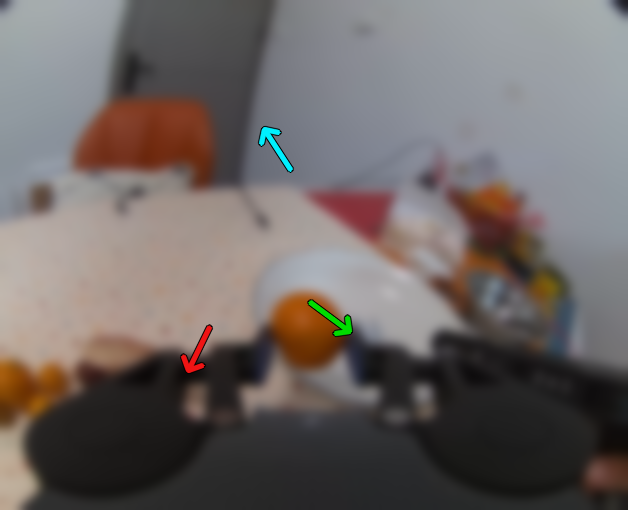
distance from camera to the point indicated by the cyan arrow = 60.5 inches
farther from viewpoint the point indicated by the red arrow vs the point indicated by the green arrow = the point indicated by the green arrow
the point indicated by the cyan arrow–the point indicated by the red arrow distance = 65.7 inches
